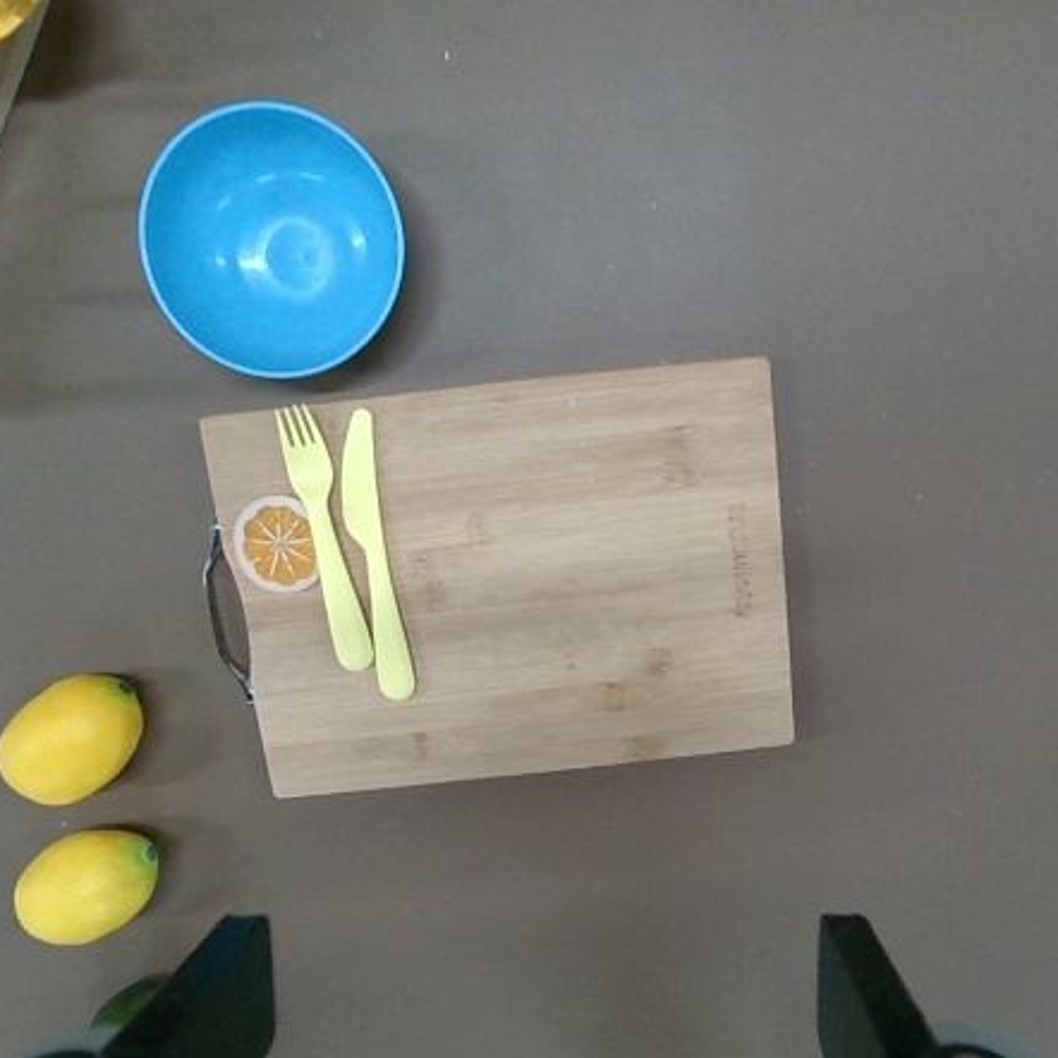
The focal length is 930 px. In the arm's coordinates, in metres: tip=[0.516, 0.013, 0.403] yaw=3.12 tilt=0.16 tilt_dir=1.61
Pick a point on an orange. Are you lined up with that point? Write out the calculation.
Orange: pixel (276, 551)
Going straight down, the gripper lands at: (580, 527)
Offset right in the picture ≈ -0.178 m
Offset up in the picture ≈ -0.009 m
Picture right, in the arm's axes = (cos(yaw), sin(yaw)) = (cos(3.12), sin(3.12)) = (-1.000, 0.022)
Picture up, in the arm's axes = (-sin(yaw), cos(yaw)) = (-0.022, -1.000)
Move = offset right × picture right + offset up × picture up = -0.178 × (-1.000, 0.022) + (-0.009) × (-0.022, -1.000) = (0.178, 0.005) m
Goal = tip + move = (0.516, 0.013) + (0.178, 0.005) = (0.694, 0.018) m
Length of the move = √(0.178² + 0.005²) = 0.178 m
Lined up (within 0.02 m)? 0.178 ≥ 0.02, so no
